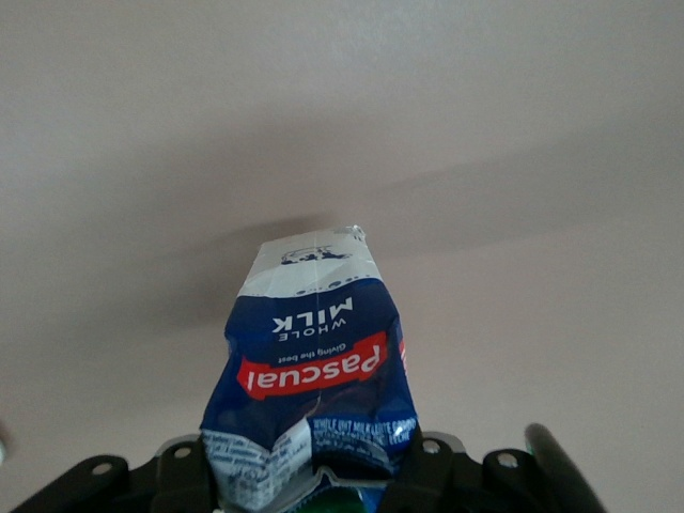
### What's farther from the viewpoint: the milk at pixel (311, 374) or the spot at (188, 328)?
spot at (188, 328)

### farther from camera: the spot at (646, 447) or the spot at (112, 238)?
spot at (646, 447)

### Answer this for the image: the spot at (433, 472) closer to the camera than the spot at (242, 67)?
yes

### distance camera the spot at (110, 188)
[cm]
37.8

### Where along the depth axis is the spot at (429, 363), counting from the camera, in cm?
47.5

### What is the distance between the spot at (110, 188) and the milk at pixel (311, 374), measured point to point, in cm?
33.5

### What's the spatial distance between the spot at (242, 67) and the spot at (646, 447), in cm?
67.3

